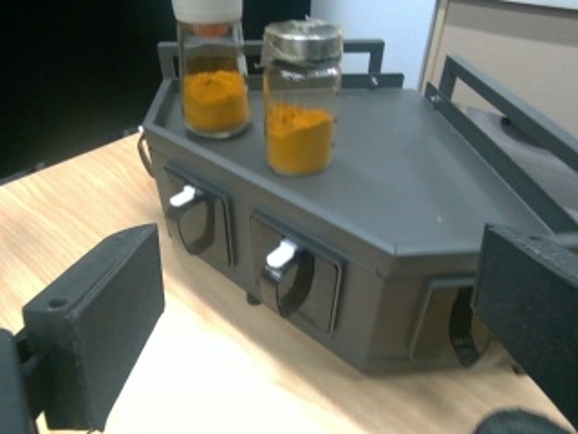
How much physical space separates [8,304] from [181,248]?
176mm

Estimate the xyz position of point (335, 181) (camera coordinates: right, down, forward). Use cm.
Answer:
(3.7, -2.9, 32.1)

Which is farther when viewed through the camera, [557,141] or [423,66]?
[423,66]

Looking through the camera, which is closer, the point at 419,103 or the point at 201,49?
the point at 201,49

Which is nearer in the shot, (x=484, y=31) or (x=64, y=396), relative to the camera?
(x=64, y=396)

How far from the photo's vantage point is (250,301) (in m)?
0.388

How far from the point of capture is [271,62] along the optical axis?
279mm

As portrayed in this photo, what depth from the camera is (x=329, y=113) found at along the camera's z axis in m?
0.300

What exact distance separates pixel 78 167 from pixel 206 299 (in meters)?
0.361

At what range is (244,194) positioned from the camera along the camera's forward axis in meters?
0.305

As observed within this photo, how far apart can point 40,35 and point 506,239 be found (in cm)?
158.8

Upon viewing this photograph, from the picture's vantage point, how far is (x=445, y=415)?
306 millimetres

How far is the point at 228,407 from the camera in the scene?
308mm

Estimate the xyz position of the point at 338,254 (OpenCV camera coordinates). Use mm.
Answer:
(34, 25, 268)

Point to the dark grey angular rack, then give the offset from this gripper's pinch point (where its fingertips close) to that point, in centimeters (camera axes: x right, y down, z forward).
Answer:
(445,208), offset (11.1, -1.3, 18.8)

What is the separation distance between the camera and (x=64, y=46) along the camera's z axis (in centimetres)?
134.3

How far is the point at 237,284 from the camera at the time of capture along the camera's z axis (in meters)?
0.391

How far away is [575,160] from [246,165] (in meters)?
0.238
